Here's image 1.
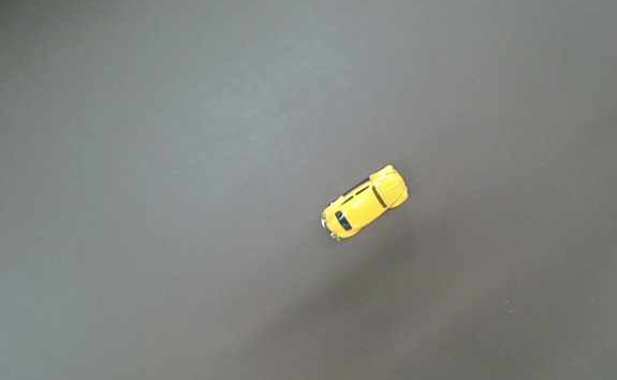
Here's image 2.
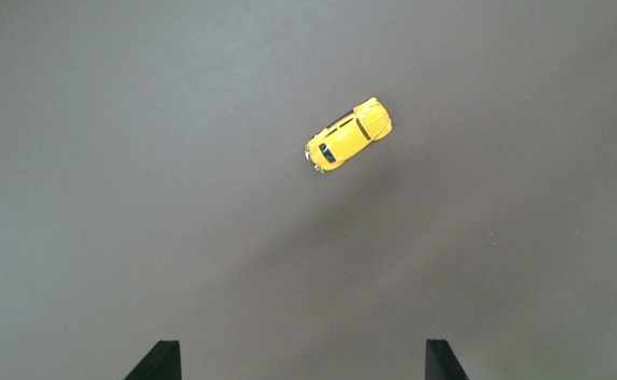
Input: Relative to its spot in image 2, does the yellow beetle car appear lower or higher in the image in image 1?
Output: lower
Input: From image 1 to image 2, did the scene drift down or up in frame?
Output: up
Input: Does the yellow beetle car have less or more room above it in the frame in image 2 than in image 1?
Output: less
